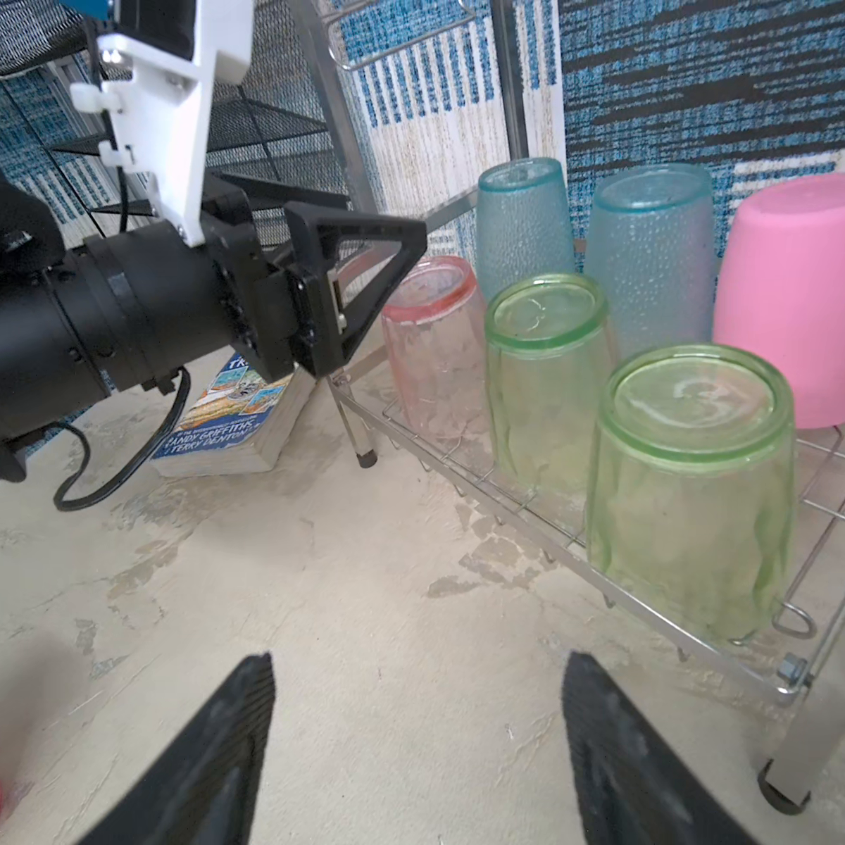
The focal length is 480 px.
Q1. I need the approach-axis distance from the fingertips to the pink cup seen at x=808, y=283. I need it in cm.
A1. 16.5

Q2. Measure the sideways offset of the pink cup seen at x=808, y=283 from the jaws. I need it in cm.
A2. 18.8 right

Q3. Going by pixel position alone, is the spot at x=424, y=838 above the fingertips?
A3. no

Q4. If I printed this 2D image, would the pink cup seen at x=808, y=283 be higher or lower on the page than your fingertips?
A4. higher

